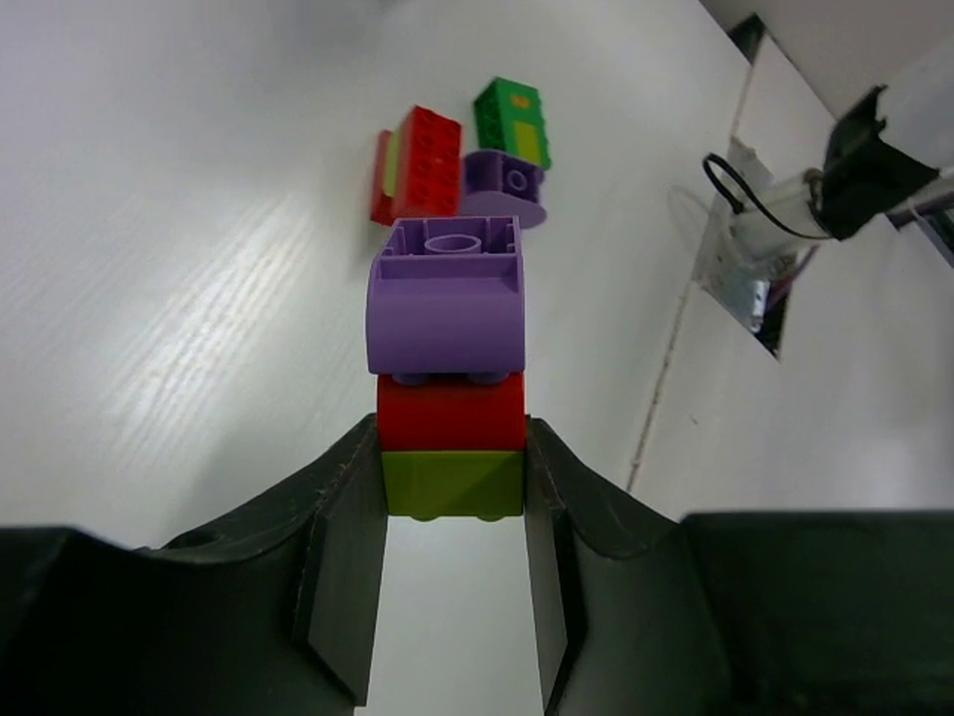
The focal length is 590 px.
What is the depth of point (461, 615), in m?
0.335
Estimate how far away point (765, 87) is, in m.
0.669
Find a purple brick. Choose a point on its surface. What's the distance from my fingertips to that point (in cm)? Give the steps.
Where the fingertips would meet: at (456, 431), depth ≈ 14.9 cm
Purple brick: at (444, 287), depth ≈ 11.9 cm
Ahead = object depth − fingertip depth = 11.9 − 14.9 = -3.0 cm
Right of the fingertips ≈ -0.1 cm
Down from the fingertips ≈ -3.3 cm
Distance = √(ahead² + right² + down²) = √((-3.0)² + (-0.1)² + (-3.3)²) = 4.5 cm
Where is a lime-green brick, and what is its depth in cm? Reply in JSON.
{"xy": [452, 484], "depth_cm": 13.2}
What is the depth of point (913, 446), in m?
0.670
